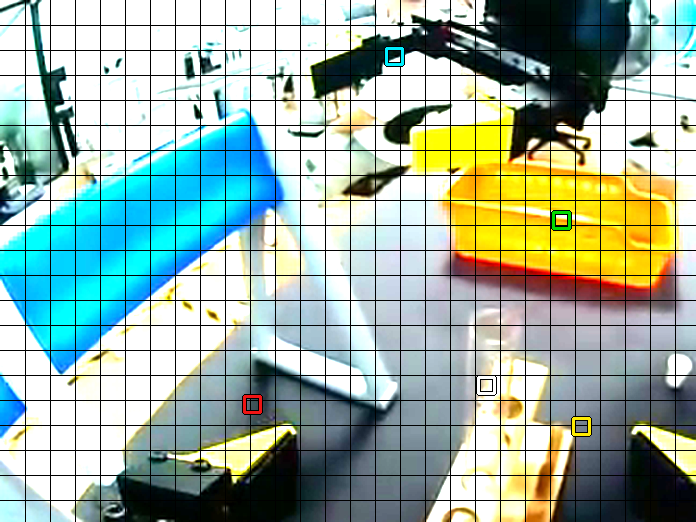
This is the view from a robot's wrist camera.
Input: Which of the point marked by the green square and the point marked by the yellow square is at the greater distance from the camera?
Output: It would be the point marked by the green square.
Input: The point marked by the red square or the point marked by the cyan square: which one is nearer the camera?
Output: The point marked by the cyan square is in front.
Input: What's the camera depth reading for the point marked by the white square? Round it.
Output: The point marked by the white square sits about 18 cm away.
